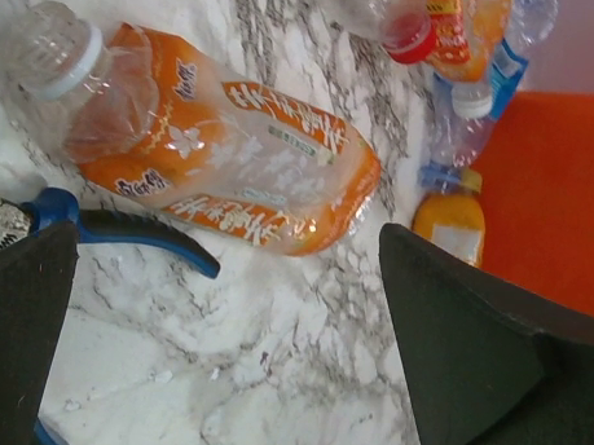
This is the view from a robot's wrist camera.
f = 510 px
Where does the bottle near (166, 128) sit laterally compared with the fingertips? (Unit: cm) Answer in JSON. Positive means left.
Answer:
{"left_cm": 2.2}
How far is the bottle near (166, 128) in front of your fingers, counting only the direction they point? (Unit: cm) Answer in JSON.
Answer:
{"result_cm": 3.9}
